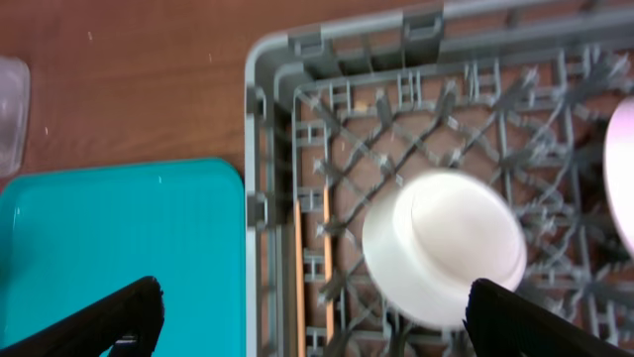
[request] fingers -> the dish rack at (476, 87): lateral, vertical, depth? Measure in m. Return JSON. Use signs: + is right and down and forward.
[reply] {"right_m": 0.153, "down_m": -0.022, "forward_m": 0.241}
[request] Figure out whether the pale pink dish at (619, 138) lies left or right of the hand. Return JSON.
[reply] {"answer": "right"}
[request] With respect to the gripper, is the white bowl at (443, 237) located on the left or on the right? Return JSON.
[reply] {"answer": "right"}
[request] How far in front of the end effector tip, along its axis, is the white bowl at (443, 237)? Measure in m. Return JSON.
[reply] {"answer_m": 0.106}
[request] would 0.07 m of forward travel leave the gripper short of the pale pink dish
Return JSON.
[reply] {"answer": true}
